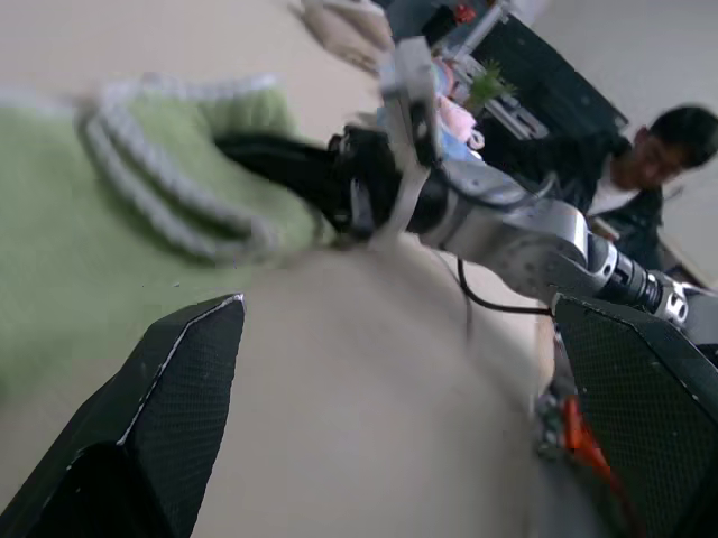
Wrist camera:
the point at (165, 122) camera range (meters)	0.214
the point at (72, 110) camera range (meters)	0.187
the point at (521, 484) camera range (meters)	0.237
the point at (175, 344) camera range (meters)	0.070
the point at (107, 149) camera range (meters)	0.181
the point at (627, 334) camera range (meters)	0.076
